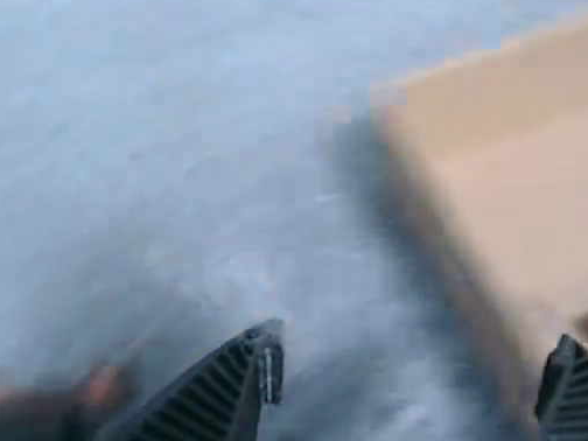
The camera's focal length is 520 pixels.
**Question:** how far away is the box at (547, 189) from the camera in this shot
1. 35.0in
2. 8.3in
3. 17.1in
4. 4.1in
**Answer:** 2

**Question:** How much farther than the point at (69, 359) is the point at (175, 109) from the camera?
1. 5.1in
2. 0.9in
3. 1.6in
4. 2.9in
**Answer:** 4

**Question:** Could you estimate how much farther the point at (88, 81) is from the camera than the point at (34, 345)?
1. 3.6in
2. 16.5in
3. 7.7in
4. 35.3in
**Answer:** 1

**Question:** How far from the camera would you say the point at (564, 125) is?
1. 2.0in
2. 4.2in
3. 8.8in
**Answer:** 3

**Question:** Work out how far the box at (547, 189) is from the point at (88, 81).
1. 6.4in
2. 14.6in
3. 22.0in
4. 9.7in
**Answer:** 4

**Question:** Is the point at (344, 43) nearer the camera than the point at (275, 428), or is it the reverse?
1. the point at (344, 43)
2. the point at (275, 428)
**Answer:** 2

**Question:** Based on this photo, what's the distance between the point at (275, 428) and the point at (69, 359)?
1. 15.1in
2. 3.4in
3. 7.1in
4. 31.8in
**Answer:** 2

